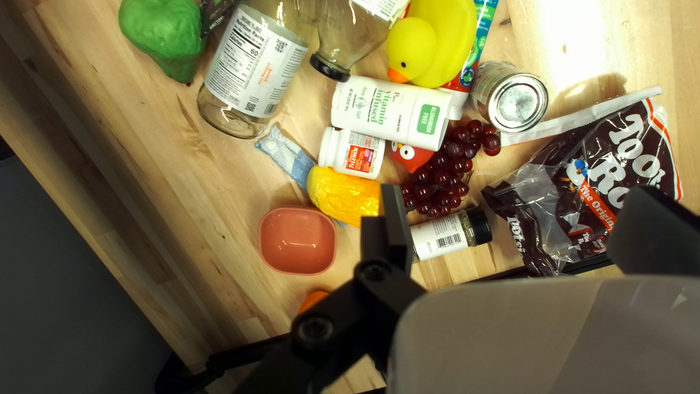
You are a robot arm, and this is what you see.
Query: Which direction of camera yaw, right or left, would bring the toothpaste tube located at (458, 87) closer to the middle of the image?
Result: Right
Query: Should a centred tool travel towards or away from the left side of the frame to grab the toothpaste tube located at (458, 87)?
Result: Away from
